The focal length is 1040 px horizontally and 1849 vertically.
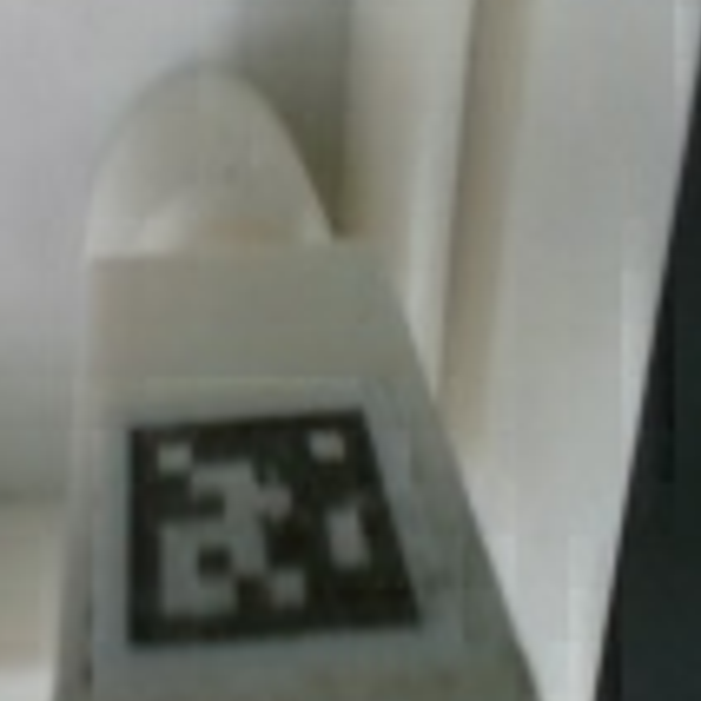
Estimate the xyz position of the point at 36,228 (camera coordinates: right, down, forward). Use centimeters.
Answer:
(-4.2, -0.9, 13.7)

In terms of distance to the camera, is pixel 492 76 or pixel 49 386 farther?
pixel 49 386

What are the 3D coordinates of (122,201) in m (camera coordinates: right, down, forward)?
(-0.028, -0.010, 0.126)

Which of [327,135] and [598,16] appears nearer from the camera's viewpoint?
[598,16]

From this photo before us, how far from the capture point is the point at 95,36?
134mm

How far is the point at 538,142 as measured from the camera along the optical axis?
0.124 metres

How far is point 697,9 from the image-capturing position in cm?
12.4

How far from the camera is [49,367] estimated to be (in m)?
0.142

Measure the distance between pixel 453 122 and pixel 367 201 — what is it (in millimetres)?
19

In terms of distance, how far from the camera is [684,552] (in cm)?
17.8

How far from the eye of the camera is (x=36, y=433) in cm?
14.3

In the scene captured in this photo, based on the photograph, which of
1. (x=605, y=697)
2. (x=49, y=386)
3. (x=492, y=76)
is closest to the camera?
(x=492, y=76)

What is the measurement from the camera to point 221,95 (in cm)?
13.4

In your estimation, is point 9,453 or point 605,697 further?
point 605,697

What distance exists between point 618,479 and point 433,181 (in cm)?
3.5

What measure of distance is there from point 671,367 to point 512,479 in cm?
4.7

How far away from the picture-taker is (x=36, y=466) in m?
0.144

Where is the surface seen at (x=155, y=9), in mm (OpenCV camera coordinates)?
(-25, -25, 135)

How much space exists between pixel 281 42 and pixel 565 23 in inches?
1.50

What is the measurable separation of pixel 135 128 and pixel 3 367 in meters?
0.028

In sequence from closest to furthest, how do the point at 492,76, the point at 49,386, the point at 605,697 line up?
the point at 492,76 → the point at 49,386 → the point at 605,697

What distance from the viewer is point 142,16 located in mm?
135
